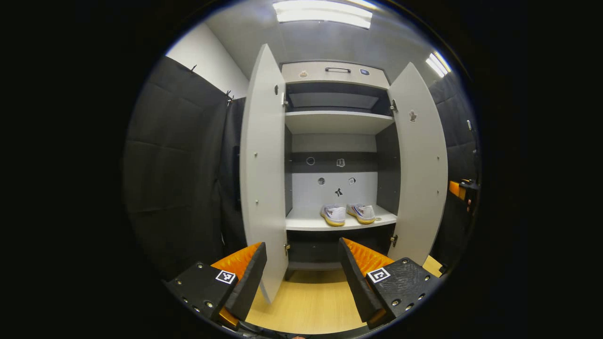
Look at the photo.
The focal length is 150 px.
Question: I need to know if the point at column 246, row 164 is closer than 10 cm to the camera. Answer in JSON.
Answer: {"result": false}

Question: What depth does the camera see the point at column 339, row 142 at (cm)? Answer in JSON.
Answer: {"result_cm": 76.6}

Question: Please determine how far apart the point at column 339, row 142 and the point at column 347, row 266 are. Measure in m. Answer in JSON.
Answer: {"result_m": 0.738}

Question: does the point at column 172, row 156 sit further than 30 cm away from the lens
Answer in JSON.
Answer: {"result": true}

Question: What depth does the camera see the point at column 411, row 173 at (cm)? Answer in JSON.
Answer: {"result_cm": 44.3}

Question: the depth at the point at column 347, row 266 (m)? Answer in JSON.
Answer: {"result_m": 0.098}

